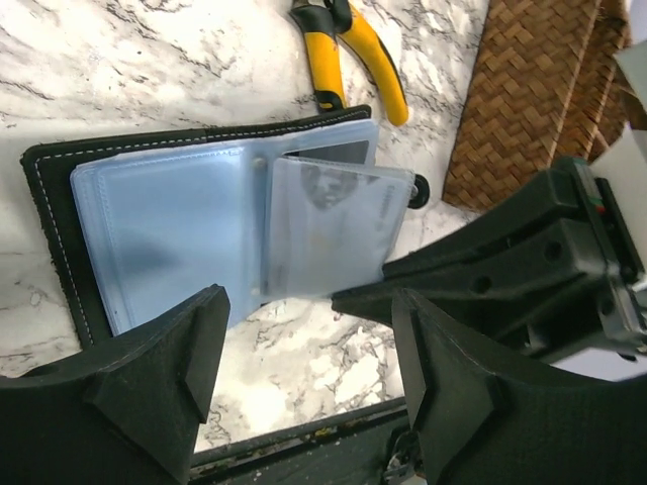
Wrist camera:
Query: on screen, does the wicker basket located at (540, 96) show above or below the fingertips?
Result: In the picture, the wicker basket located at (540, 96) is above the fingertips.
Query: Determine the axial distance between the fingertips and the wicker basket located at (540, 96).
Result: In the gripper's forward direction, the gap from the tips to the wicker basket located at (540, 96) measures 18.9 cm.
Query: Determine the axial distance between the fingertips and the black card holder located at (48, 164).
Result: In the gripper's forward direction, the gap from the tips to the black card holder located at (48, 164) measures 1.8 cm.
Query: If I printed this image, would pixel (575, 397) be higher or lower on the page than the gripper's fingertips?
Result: In the image, pixel (575, 397) appears lower than the gripper's fingertips.
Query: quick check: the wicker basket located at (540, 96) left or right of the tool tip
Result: In this image, the wicker basket located at (540, 96) sits on the gripper's right.
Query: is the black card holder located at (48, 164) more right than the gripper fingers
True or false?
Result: false
